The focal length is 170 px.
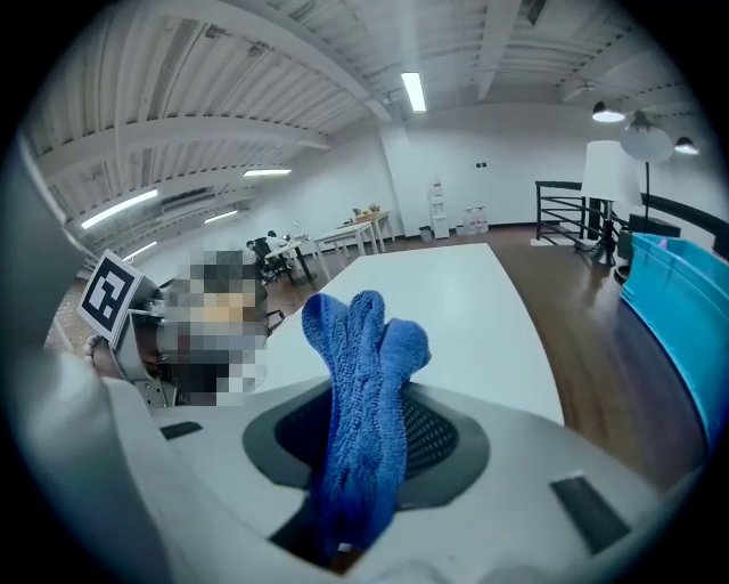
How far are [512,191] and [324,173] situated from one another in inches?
163.53

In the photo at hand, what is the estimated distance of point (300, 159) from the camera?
3.704m

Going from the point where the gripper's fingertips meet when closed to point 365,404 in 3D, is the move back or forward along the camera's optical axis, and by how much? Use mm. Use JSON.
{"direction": "back", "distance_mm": 34}

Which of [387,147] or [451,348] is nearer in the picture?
[451,348]

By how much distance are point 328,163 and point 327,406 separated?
475.3 centimetres

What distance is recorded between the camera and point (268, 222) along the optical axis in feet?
16.324

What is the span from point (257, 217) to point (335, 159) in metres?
3.373

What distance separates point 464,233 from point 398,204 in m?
1.569

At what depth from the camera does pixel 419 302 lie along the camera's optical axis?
383mm

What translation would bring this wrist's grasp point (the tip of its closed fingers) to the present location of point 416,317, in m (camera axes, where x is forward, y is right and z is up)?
(0.235, 0.110, -0.006)

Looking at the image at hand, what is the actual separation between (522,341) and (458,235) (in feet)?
11.674

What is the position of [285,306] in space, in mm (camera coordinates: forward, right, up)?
(2710, -1351, -291)

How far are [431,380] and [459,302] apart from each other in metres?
0.194

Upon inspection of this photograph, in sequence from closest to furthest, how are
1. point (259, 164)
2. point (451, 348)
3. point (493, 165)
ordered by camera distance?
point (451, 348) < point (493, 165) < point (259, 164)

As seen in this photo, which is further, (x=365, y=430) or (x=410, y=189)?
(x=410, y=189)

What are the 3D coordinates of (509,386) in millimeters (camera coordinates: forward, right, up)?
(163, 182, -123)

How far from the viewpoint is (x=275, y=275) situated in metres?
4.294

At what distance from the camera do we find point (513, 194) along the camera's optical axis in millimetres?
2430

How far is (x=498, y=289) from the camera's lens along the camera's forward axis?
336 mm

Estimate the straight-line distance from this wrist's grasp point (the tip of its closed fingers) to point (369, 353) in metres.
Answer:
0.029

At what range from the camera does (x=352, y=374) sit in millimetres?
80

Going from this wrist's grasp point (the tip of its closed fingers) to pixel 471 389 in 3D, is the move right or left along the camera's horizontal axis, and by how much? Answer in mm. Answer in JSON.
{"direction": "right", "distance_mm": 141}

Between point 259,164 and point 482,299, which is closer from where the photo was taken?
point 482,299

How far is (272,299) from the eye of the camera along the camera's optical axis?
124.41 inches

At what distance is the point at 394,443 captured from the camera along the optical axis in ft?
0.210

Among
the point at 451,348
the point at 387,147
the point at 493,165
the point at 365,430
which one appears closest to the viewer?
the point at 365,430

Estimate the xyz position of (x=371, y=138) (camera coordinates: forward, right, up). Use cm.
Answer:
(303.3, 12.5, 326.5)
